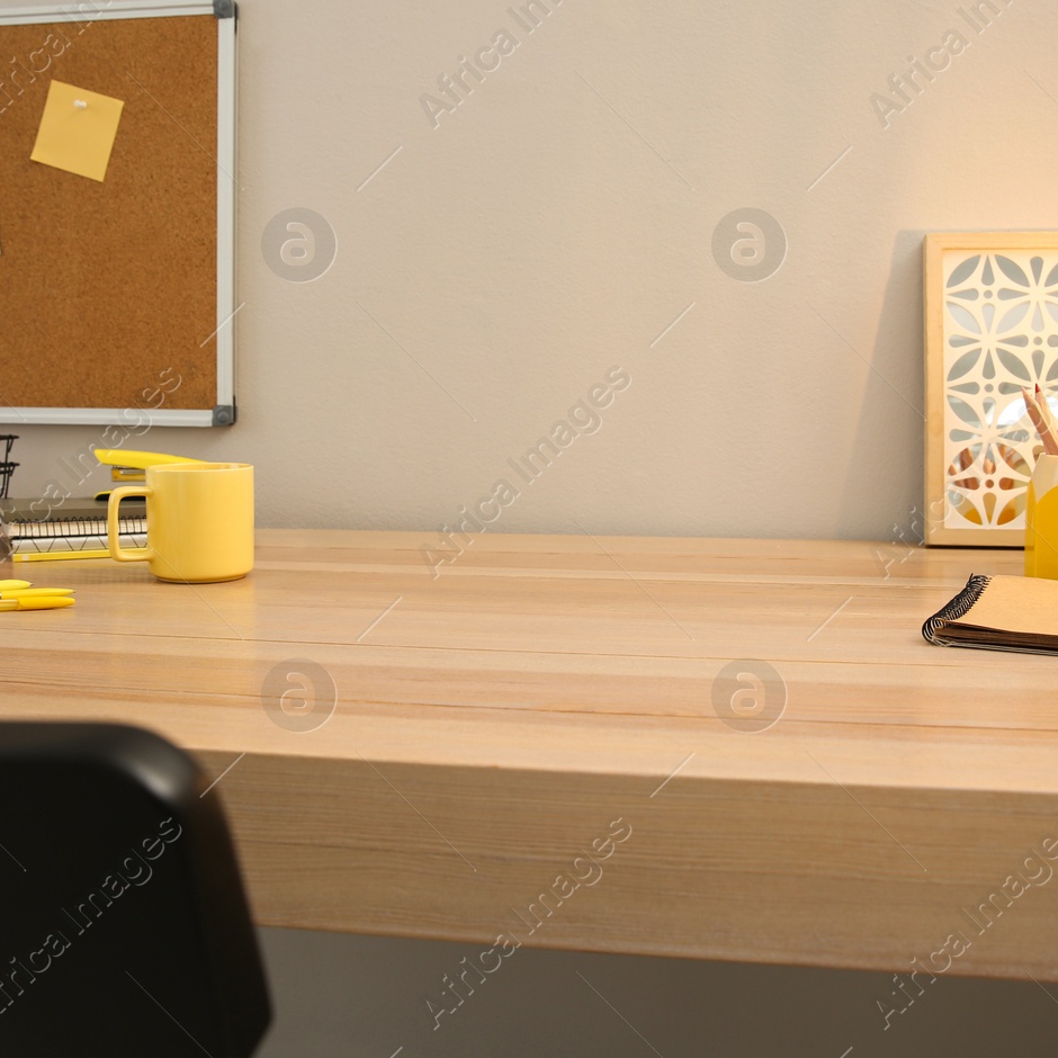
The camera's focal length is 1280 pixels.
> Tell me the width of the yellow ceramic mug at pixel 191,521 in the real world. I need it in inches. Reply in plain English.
3.4 inches wide.
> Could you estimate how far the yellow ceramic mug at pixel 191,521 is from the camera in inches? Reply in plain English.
36.0 inches.
